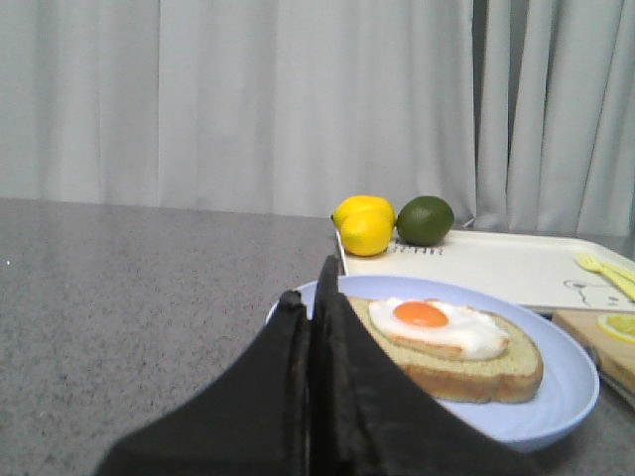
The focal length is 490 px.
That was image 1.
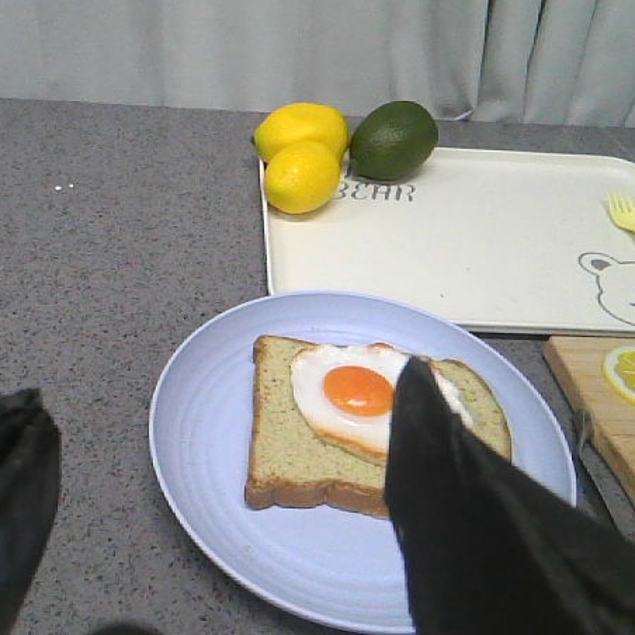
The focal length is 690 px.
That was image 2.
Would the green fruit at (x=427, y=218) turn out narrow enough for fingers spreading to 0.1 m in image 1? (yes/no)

yes

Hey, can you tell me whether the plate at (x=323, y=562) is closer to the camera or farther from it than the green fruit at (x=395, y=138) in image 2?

closer

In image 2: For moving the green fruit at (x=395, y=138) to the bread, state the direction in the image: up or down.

down

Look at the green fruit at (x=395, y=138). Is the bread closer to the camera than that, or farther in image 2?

closer

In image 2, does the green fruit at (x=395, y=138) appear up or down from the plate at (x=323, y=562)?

up

